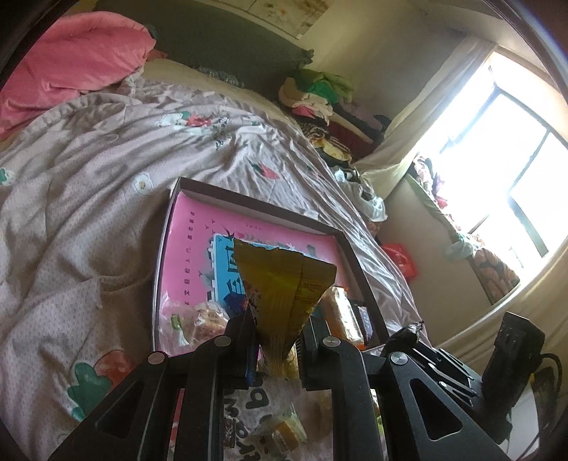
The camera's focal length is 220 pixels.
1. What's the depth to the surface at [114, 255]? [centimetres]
16.4 cm
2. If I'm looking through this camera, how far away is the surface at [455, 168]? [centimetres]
165.3 cm
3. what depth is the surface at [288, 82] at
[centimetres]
156.1 cm
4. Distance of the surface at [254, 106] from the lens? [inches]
31.7 in
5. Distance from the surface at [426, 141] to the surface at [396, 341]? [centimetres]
196.8 cm
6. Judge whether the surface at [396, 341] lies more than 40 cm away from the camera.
no
